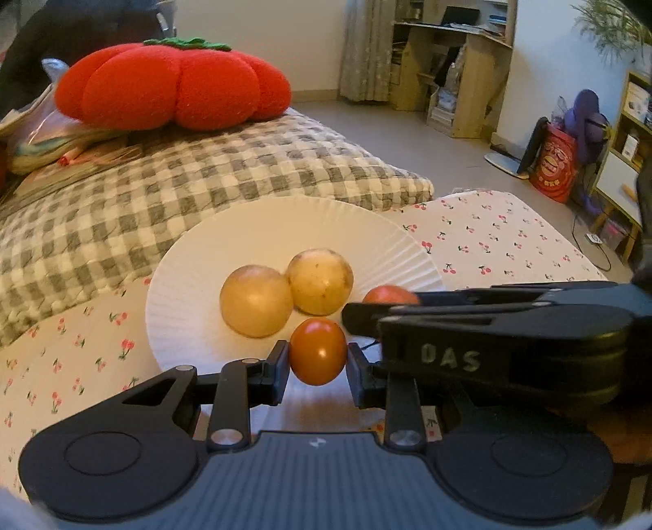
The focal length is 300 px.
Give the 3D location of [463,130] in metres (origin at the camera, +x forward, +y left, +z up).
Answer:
(1.535, -0.898, 0.908)

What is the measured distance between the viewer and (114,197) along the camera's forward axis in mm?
243

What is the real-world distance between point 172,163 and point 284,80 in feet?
0.744

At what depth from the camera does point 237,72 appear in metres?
0.300

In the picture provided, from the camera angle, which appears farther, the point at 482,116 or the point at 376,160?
the point at 482,116

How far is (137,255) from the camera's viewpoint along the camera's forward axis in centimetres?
23.9

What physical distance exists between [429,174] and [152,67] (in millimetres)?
1196

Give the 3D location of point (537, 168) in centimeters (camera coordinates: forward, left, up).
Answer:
(113.8, -109.7, 54.8)

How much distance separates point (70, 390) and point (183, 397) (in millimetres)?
195

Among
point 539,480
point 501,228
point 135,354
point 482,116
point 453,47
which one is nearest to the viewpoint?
point 539,480

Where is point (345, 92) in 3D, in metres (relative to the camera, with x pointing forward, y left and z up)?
(1.923, -0.212, 1.368)

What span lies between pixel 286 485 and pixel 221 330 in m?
0.161

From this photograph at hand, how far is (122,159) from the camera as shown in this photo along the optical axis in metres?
0.298

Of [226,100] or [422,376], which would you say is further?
[226,100]

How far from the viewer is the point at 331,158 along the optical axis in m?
0.311

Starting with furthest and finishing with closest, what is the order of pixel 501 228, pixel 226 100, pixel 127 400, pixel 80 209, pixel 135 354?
pixel 501 228
pixel 226 100
pixel 80 209
pixel 135 354
pixel 127 400

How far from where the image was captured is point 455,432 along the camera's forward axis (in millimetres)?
58

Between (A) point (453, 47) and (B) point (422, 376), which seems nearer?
(B) point (422, 376)

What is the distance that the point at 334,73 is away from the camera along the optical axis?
188.4cm

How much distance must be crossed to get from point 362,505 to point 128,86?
0.381 meters

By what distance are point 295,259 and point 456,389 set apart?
0.160m

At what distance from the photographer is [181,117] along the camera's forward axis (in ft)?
0.951

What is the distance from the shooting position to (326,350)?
0.446ft
